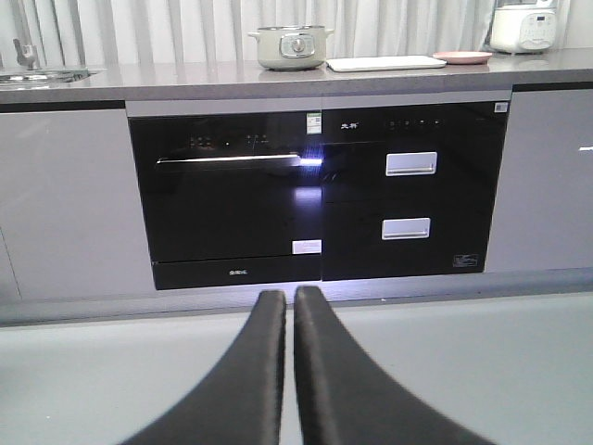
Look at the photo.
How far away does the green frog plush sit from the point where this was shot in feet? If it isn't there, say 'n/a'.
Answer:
n/a
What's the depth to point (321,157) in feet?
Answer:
4.8
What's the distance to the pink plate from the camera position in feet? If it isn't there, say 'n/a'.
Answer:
5.0
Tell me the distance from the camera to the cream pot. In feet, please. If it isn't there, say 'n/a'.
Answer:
4.9
